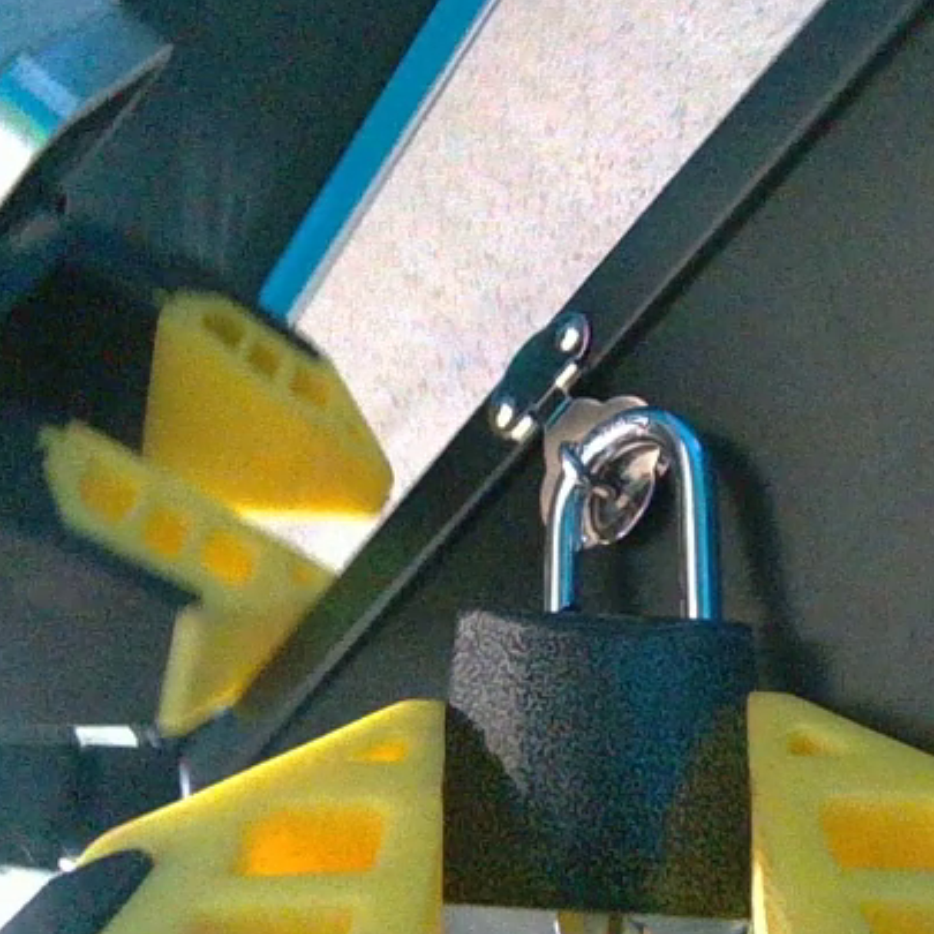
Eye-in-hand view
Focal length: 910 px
Is the padlock at [596, 729] small enough across to fit a 1 centimeter opening? Write 1 for yes and 0 for no. -> 0
What's the distance from my viewpoint to the padlock at [596, 729]? -> 8.2 centimeters.
